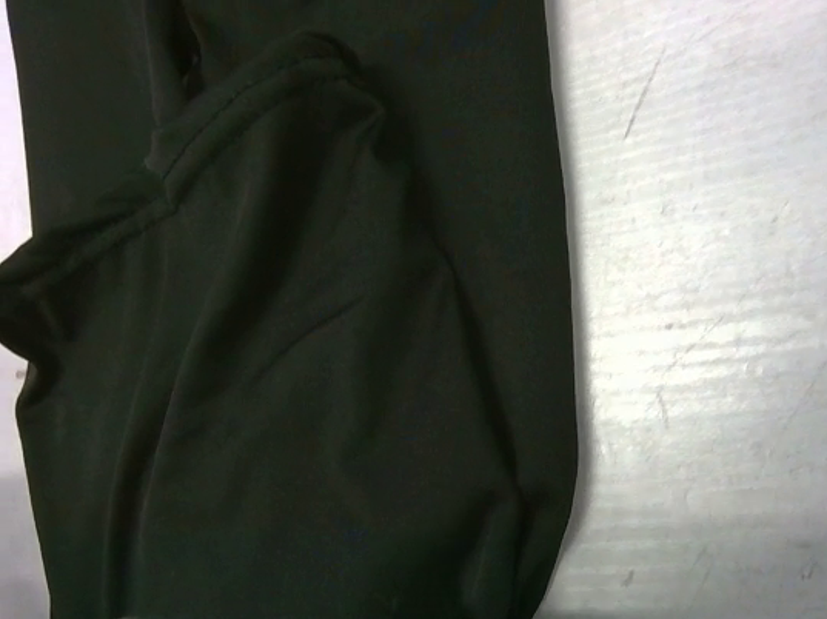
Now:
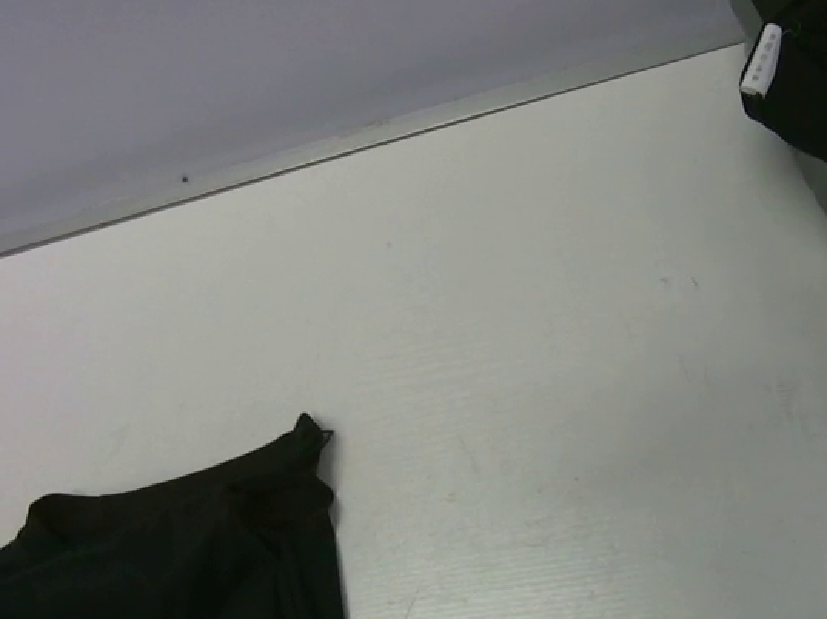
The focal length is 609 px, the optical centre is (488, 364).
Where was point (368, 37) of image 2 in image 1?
out of view
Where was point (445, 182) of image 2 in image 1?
out of view
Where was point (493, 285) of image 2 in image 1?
out of view
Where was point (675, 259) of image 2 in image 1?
out of view
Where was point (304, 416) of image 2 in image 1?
out of view
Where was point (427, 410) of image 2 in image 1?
out of view
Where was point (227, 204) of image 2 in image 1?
out of view
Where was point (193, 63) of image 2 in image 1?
out of view
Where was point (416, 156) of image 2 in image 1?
out of view
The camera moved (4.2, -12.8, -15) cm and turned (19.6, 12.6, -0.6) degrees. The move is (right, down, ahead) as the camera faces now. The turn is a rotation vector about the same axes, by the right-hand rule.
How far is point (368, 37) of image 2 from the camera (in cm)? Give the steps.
In image 1: out of view, so can't triangulate
Depth by eye ≈ 42.1 cm
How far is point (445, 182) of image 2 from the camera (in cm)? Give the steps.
In image 1: out of view, so can't triangulate
Depth by eye ≈ 39.0 cm
